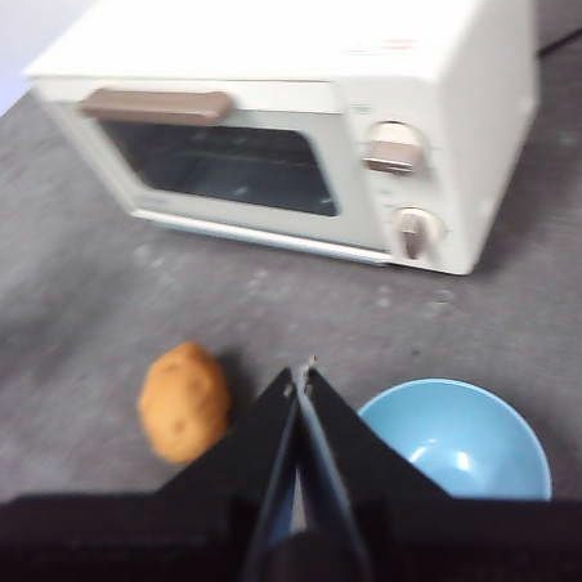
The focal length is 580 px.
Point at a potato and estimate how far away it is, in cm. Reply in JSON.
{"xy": [183, 402], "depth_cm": 41.7}
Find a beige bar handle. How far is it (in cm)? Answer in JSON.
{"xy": [135, 106], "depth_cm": 41.0}
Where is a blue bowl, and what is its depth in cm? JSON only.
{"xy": [456, 430], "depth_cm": 37.7}
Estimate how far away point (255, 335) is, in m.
0.502
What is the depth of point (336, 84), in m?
0.345
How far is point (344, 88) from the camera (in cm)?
34.6
